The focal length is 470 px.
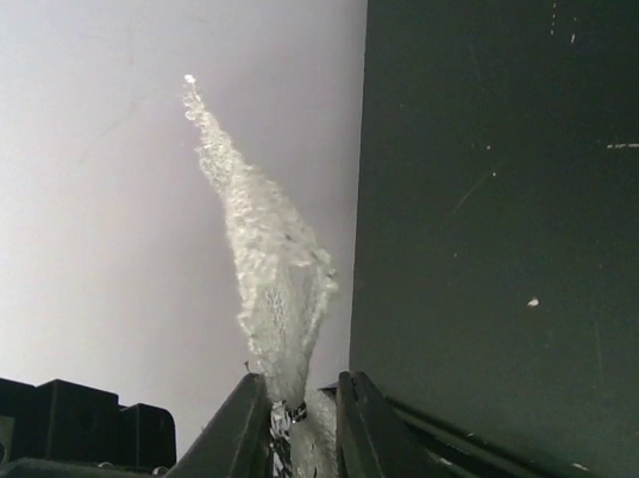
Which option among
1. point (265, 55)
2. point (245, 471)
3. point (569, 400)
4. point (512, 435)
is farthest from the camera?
point (265, 55)

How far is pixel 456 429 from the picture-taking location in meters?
0.426

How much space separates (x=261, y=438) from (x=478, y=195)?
1.256 ft

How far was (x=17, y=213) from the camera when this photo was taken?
0.457m

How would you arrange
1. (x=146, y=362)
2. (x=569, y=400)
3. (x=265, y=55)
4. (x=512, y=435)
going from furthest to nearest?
(x=265, y=55), (x=146, y=362), (x=512, y=435), (x=569, y=400)

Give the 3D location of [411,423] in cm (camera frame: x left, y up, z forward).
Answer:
(-9.3, -18.8, 48.0)

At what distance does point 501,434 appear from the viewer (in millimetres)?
385

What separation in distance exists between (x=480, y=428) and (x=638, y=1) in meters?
0.340

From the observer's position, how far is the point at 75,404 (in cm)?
14.4

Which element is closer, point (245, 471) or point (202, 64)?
point (245, 471)

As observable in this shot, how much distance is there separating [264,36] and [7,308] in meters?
0.438

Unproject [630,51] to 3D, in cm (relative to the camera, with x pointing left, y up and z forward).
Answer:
(-20.8, 12.6, 32.0)

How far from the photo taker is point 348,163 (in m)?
0.655

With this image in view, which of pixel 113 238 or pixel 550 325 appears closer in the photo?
pixel 550 325

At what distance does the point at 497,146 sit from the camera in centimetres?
40.8

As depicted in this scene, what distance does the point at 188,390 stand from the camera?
541 millimetres

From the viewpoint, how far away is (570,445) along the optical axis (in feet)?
1.103

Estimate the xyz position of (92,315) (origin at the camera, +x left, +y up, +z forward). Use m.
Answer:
(0.247, -0.083, 0.491)

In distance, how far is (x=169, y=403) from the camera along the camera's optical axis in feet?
1.740

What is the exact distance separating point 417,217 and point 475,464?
0.770ft

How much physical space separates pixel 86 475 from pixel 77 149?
0.464m

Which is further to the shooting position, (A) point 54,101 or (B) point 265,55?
(B) point 265,55

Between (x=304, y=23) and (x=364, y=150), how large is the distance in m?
0.202
